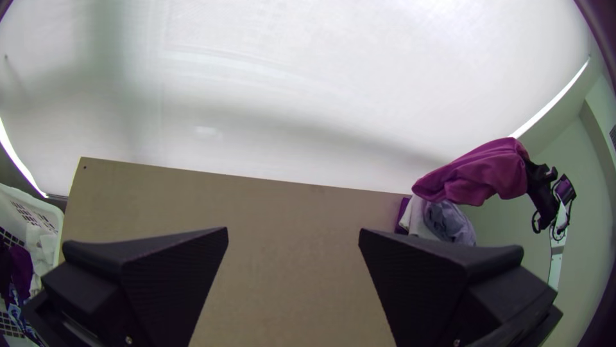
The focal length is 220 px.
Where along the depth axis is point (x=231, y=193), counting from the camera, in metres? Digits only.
0.462
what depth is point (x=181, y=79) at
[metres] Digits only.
0.312
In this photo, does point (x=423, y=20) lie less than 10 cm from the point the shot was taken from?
No.
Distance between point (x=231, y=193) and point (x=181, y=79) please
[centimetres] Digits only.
25.4
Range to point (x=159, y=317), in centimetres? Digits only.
4.9
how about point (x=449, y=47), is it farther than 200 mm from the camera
Yes.
